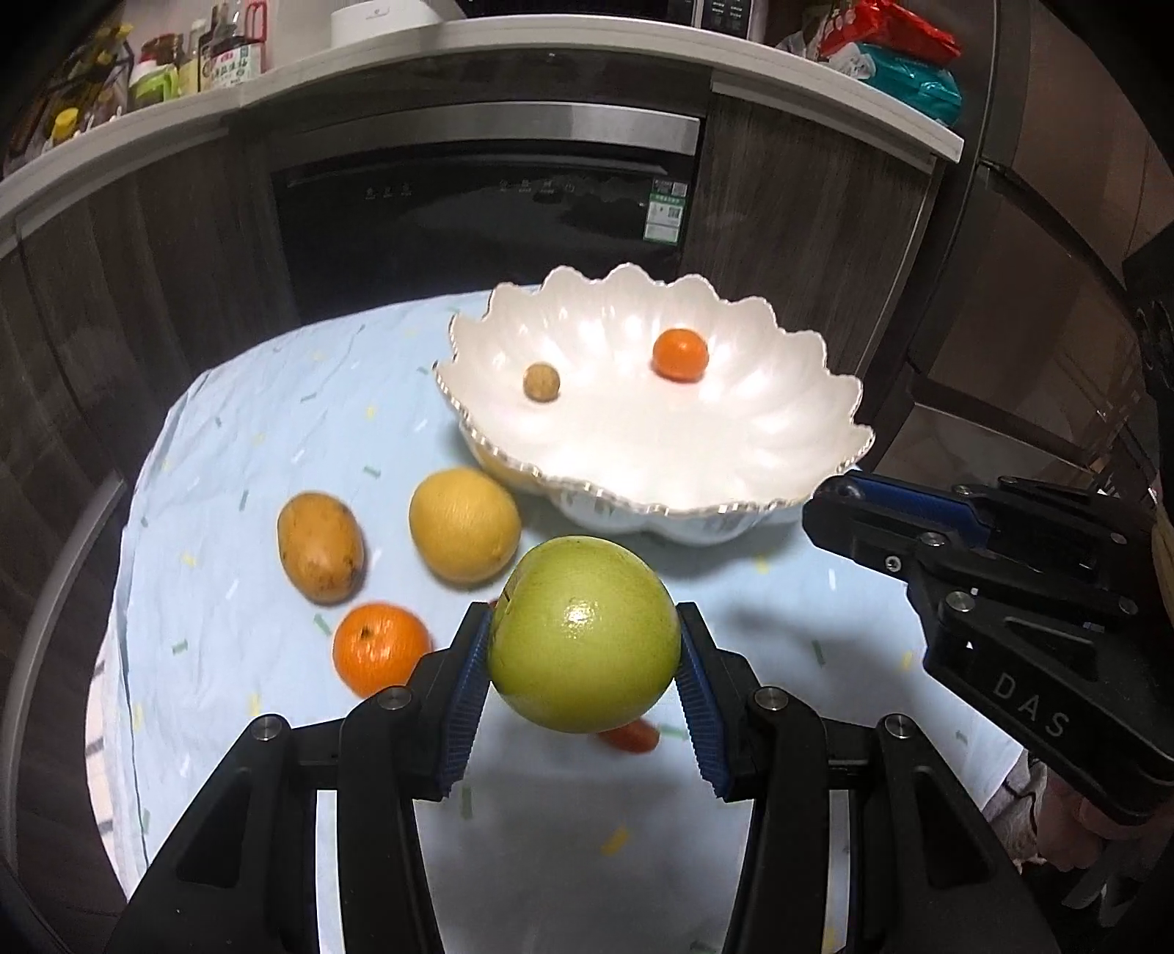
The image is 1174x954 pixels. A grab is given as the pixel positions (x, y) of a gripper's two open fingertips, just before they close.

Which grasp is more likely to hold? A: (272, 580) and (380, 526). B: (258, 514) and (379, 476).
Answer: A

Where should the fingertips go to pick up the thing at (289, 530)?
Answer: [[273, 569], [379, 528]]

